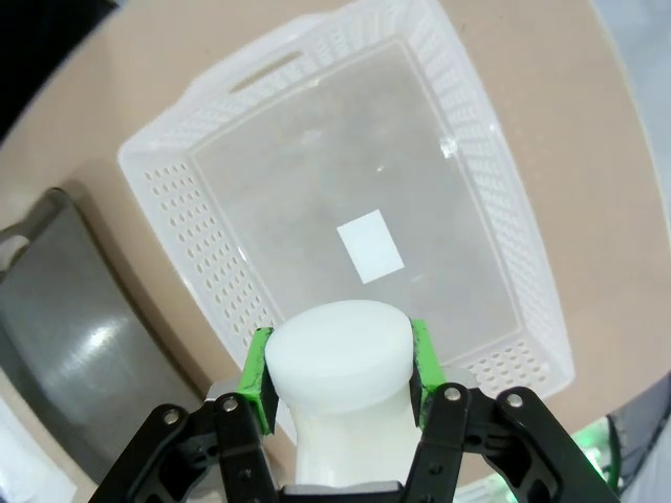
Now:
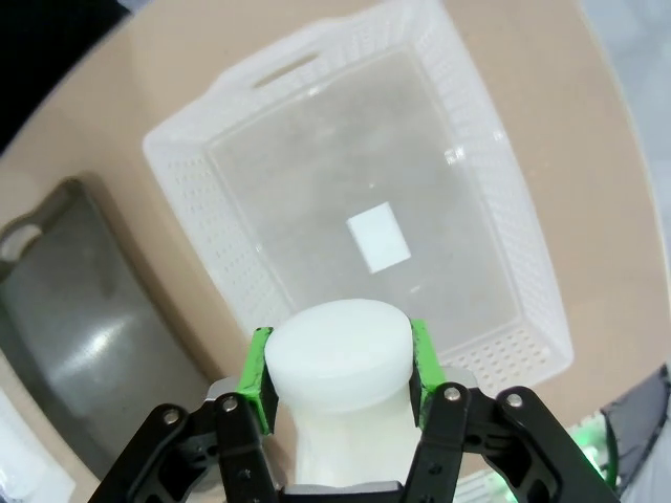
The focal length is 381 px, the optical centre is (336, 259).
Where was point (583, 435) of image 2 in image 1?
[585, 436]
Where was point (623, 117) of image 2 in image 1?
[631, 115]
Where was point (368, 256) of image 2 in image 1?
[359, 265]
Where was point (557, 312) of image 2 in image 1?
[559, 326]
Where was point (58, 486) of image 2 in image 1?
[59, 490]
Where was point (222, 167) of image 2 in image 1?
[206, 173]
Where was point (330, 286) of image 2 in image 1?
[321, 296]
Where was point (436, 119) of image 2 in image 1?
[432, 119]
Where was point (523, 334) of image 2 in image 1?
[524, 345]
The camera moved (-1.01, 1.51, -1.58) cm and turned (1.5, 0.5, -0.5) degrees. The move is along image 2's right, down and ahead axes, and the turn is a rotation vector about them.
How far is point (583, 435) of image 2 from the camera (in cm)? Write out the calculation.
Same point in image 1: (585, 436)
Lens distortion: too large to triangulate
Depth by eye ≈ 55.1 cm
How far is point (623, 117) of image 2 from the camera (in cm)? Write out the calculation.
Same point in image 1: (631, 115)
Lens distortion: too large to triangulate
Depth by eye ≈ 26.4 cm
